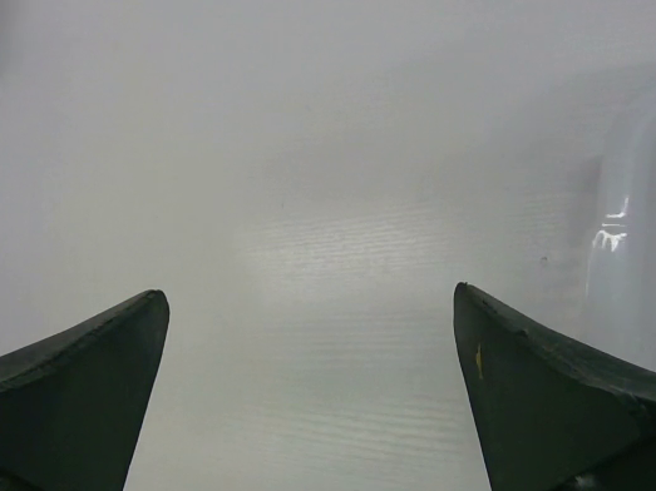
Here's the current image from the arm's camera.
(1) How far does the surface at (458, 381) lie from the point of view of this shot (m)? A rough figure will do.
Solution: 0.28 m
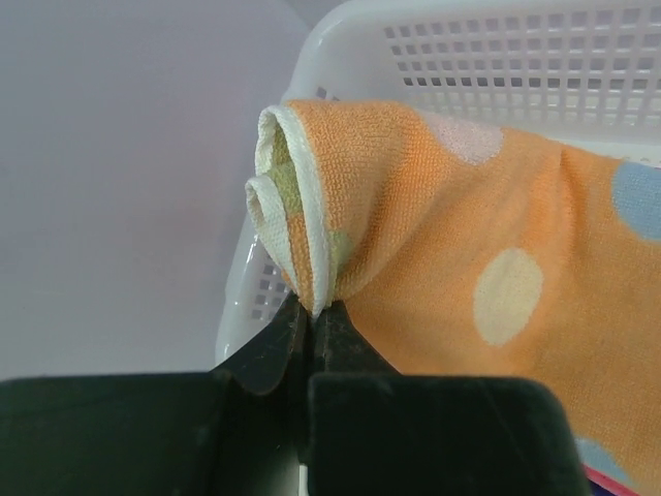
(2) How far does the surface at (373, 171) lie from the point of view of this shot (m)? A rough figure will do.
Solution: 0.12 m
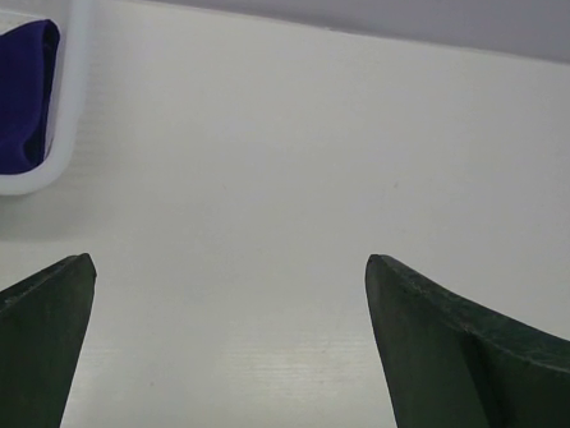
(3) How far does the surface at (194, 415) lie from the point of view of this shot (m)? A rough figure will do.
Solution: 0.39 m
